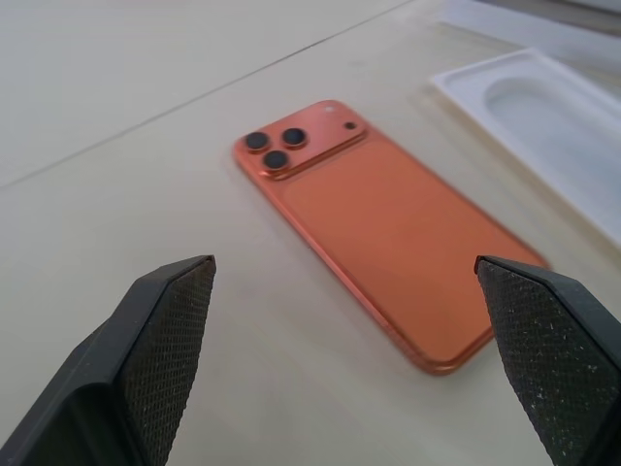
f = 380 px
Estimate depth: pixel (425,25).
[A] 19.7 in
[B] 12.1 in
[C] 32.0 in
[B]
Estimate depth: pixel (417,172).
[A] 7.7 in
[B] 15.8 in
[A]
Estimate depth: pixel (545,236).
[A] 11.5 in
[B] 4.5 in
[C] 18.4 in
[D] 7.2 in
[D]
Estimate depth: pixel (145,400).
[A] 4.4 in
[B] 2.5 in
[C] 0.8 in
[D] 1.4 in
[B]
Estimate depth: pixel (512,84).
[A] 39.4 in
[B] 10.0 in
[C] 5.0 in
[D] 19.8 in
[B]
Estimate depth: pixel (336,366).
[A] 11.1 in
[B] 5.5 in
[B]
